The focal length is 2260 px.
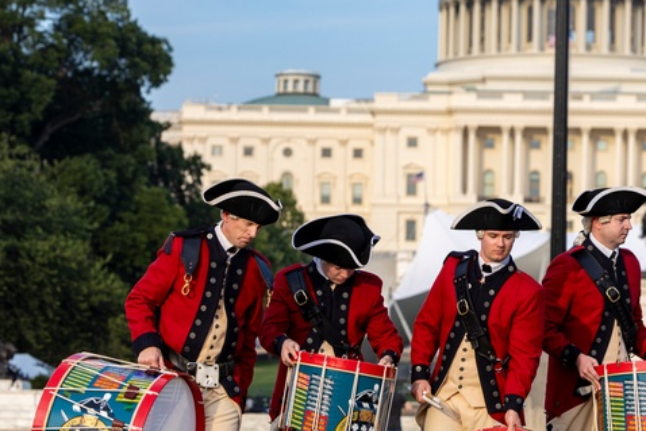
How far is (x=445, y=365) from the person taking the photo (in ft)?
38.4

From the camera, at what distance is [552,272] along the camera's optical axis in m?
12.2

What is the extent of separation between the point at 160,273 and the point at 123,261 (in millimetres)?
46579

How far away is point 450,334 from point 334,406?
0.88 m

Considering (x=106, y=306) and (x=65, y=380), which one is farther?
(x=106, y=306)

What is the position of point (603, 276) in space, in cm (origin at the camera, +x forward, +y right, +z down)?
(1205, 150, 33)

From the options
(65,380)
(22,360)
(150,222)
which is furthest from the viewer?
(150,222)

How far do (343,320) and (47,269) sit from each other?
34.6m

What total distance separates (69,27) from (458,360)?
47812 mm

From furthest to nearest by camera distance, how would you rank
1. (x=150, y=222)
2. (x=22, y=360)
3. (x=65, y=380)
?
(x=150, y=222) > (x=22, y=360) > (x=65, y=380)

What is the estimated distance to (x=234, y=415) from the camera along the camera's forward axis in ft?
36.8

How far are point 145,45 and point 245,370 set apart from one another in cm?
4958

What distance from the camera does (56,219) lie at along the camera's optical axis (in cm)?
4837

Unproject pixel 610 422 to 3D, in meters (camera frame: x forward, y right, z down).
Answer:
(11.48, 1.47, 1.06)

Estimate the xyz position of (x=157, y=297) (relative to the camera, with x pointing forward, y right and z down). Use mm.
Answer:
(11277, -820, 410)

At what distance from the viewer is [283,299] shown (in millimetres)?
11778

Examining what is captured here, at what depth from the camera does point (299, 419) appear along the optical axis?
11.2 meters

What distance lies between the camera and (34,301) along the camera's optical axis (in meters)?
45.9

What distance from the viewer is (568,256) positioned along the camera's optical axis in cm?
1216

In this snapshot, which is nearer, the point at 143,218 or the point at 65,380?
the point at 65,380

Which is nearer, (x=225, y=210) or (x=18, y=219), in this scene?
(x=225, y=210)

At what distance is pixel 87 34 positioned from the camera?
58.3m

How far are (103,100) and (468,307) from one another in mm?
49743
